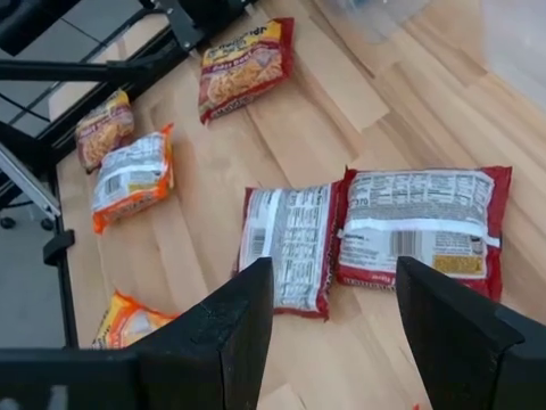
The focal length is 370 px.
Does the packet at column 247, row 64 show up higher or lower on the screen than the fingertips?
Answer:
Higher
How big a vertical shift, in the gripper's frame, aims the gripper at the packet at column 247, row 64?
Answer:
Up: 6.2 cm
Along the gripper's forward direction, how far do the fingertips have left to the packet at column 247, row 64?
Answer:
40.1 cm
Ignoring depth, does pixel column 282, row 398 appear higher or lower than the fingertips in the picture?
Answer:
Lower
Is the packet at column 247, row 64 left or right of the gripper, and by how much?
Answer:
Left: 8.4 cm
